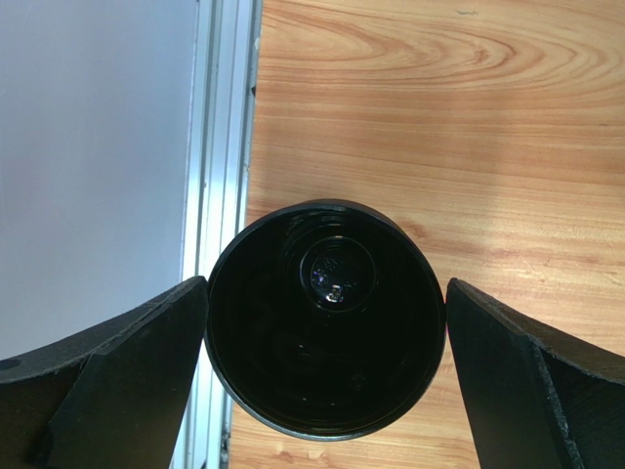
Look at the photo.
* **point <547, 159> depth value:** 25.8 centimeters
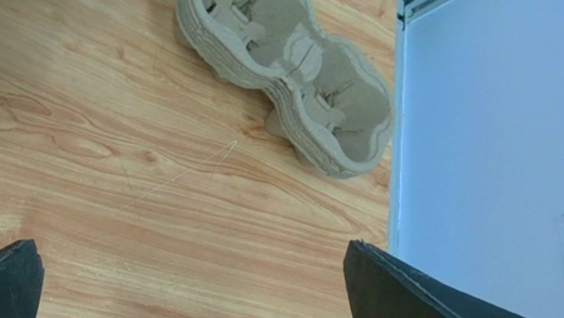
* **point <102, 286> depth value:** 35.6 centimeters
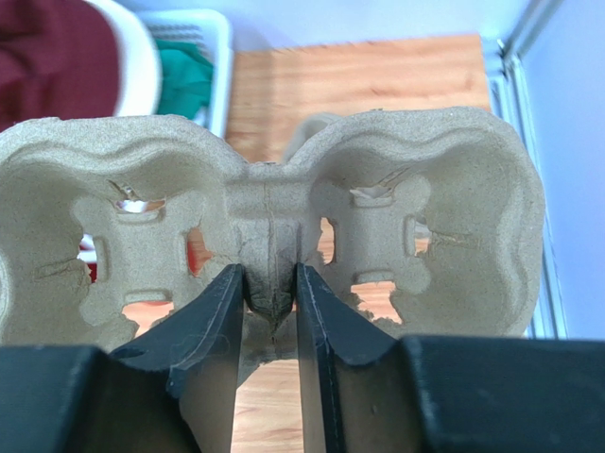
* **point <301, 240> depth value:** 14.0 centimeters
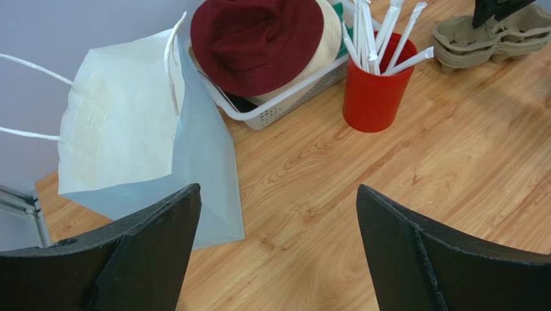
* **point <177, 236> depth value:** 11.5 centimeters
